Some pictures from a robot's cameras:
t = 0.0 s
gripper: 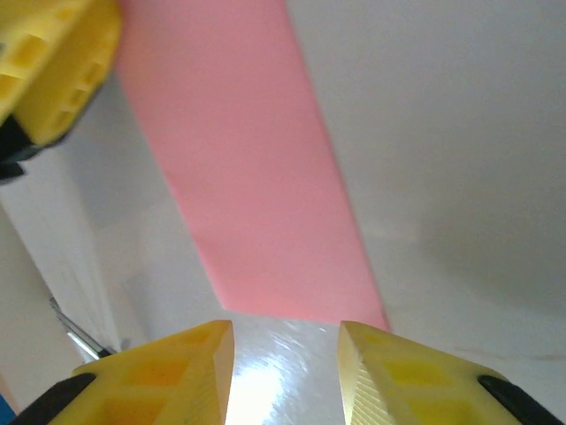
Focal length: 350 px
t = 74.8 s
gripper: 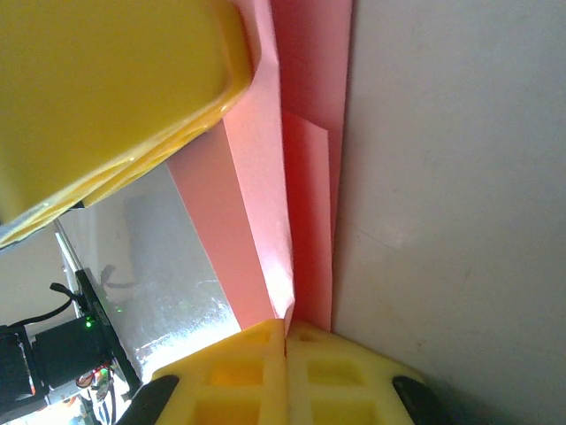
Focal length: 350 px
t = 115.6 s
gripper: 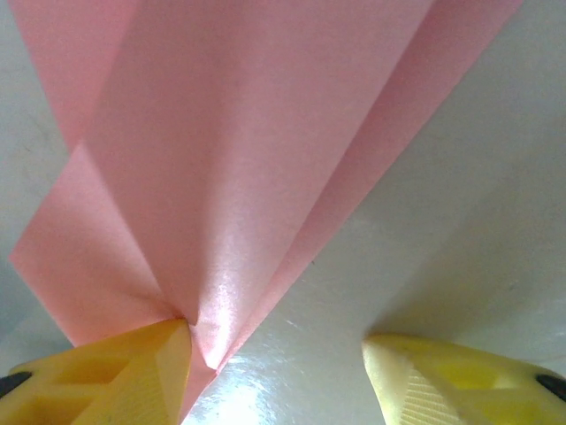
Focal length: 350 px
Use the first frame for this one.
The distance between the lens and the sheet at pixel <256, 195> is 13.6 cm.
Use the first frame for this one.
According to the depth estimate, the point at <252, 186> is 13.6 cm from the camera.
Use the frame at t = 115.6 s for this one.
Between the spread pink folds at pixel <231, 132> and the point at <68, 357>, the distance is 5.6 cm.
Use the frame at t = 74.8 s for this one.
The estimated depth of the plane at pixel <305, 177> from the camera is 7.1 cm.
